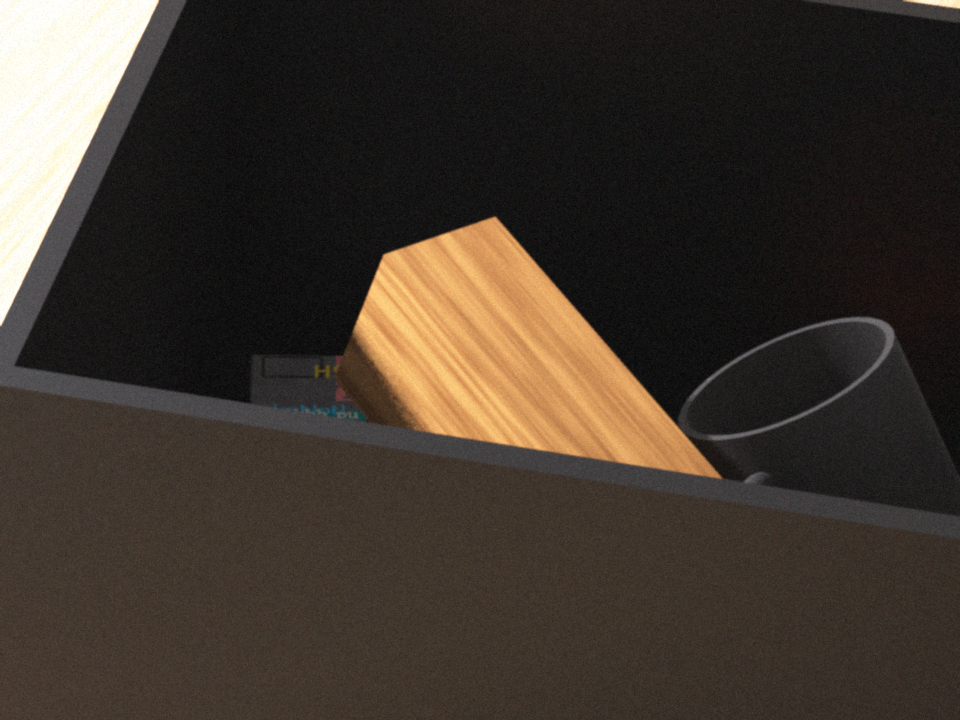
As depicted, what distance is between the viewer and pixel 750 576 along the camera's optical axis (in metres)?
0.964

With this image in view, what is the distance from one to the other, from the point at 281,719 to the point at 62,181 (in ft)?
1.466

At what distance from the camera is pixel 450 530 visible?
0.974 meters

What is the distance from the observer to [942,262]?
1.232m

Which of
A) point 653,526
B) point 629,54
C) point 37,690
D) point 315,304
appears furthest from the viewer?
point 315,304

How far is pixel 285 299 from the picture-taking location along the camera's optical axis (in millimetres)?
1307

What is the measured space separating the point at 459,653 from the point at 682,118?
0.293m

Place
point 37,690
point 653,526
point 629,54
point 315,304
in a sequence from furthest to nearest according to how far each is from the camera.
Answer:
point 315,304
point 629,54
point 37,690
point 653,526

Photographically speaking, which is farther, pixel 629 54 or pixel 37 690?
pixel 629 54

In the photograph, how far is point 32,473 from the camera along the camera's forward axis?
39.05 inches

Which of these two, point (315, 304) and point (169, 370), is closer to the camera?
point (169, 370)

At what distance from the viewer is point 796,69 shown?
118.7 centimetres

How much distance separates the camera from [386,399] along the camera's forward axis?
108.3cm

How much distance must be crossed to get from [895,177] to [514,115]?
0.504 feet

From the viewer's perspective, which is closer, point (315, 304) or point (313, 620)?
point (313, 620)

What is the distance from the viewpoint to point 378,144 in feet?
4.088

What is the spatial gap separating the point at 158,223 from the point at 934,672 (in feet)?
1.170

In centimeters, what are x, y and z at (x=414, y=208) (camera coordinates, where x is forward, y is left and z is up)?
(126.3, 2.7, 6.3)

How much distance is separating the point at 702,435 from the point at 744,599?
0.348 ft

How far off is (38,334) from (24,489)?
51 mm

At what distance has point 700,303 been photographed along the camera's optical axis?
4.159ft

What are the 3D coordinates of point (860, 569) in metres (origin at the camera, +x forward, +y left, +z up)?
(0.953, -0.119, -0.065)

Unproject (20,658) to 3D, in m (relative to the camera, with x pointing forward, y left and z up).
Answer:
(1.049, 0.158, -0.103)
